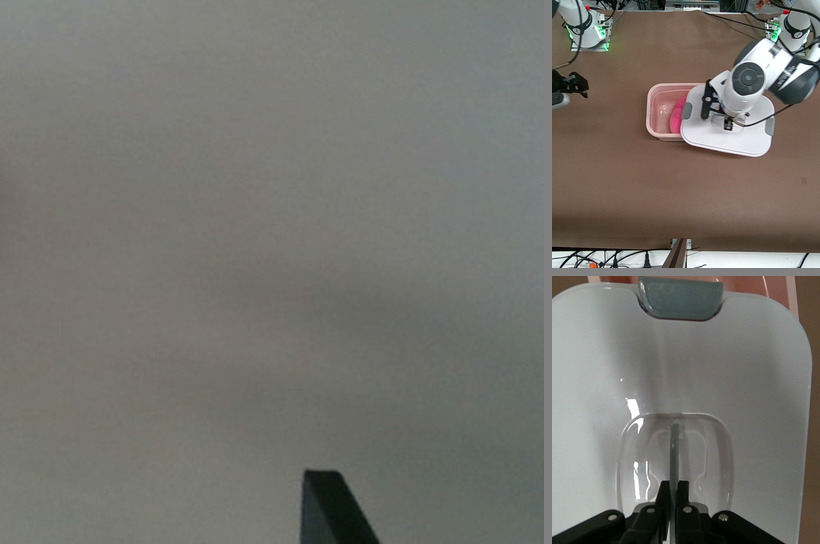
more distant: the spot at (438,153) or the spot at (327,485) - The spot at (438,153)
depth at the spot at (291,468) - 0.605 m
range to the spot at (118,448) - 0.590 m
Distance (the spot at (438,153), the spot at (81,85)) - 0.255 m
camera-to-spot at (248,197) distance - 0.548 m
